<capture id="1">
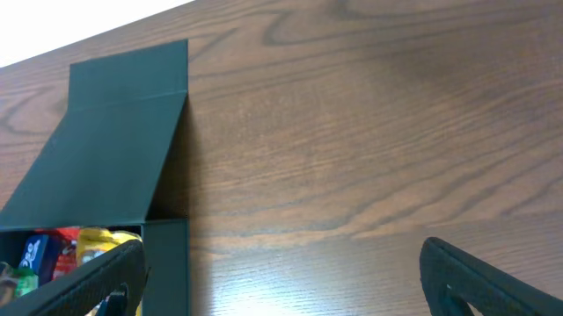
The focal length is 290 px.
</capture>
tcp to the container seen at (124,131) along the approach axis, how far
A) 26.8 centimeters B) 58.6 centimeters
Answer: A
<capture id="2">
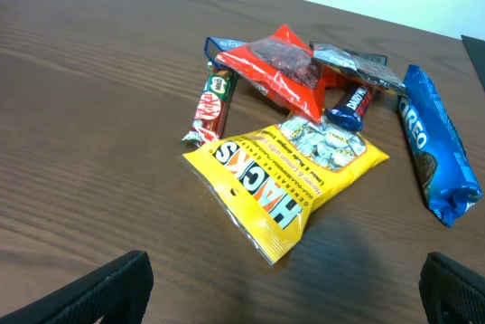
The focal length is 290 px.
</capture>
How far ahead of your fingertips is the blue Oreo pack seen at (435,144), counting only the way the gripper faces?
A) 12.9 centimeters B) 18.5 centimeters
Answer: B
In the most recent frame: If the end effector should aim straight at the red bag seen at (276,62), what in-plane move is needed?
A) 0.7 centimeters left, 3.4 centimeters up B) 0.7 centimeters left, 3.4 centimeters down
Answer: A
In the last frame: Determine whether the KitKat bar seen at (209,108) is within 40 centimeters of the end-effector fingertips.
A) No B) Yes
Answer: B
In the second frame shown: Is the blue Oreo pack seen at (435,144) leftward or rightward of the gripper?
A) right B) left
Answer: A
